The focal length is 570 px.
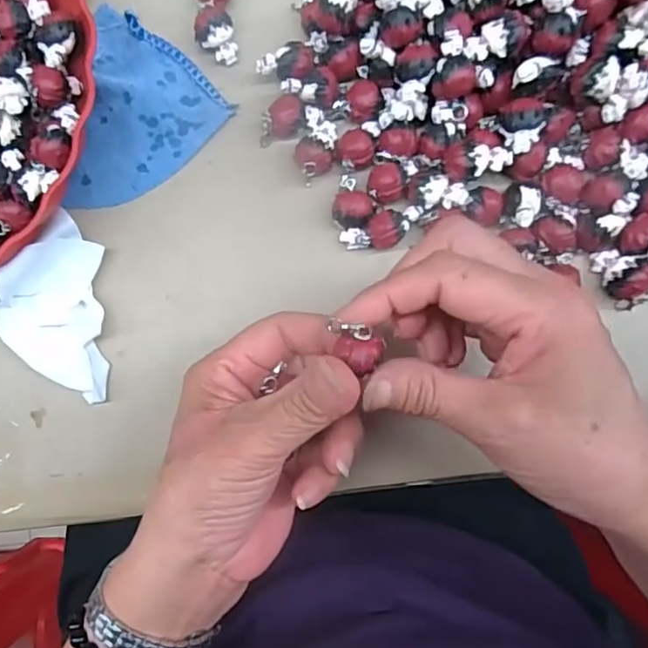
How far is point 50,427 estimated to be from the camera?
0.286 metres

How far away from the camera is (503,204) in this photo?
31.7 cm

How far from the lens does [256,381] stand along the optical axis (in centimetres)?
25.0

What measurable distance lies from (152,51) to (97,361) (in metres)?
0.175

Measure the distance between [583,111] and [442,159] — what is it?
0.237 feet

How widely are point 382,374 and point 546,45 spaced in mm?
189

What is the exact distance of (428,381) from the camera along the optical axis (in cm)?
22.7

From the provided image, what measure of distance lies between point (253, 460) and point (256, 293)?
0.381 feet

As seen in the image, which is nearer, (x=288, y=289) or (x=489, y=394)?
(x=489, y=394)

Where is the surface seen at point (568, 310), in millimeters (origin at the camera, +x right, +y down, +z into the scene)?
(77, -3, 214)

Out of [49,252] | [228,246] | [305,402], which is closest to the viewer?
[305,402]

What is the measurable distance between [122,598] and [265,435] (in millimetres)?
97

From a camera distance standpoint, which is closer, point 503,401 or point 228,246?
point 503,401

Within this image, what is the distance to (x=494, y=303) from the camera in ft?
0.711

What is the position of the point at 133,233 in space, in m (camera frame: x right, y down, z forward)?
(-0.103, -0.048, 0.296)

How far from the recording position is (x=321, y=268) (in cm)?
31.4

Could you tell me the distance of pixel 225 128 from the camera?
0.319 m

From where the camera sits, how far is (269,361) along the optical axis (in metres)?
0.251

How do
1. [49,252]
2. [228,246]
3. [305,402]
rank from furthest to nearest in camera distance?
[228,246], [49,252], [305,402]

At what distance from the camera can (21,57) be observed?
0.283m

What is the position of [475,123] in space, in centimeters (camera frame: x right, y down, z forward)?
(7.0, -9.9, 31.9)

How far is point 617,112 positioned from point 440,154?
79mm
